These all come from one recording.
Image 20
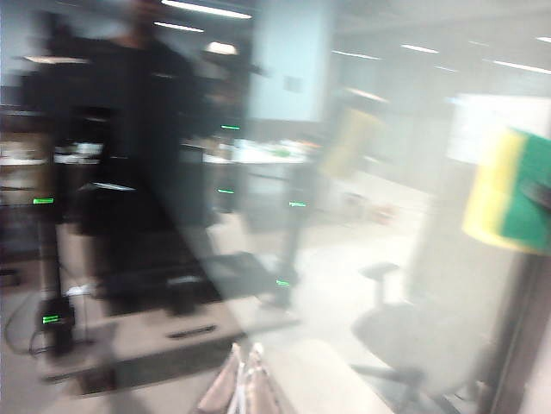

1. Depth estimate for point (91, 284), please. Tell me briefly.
Maybe 129.2 cm.
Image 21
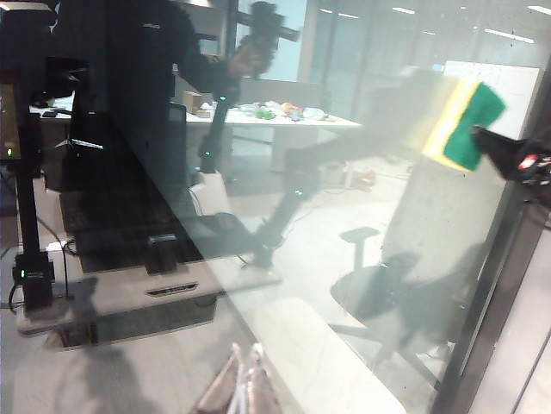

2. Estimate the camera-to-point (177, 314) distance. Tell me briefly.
105.1 cm.
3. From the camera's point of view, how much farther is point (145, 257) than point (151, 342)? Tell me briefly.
About 24.1 cm.
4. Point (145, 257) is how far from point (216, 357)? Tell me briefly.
It comes to 42.4 cm.
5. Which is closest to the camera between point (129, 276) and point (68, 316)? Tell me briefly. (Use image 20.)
Point (68, 316) is nearer the lens.
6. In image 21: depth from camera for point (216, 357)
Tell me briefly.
Around 92.2 cm.
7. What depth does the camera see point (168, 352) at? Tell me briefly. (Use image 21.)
I'd estimate 92.3 cm.
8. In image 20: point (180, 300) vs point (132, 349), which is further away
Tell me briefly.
I'd go with point (180, 300).
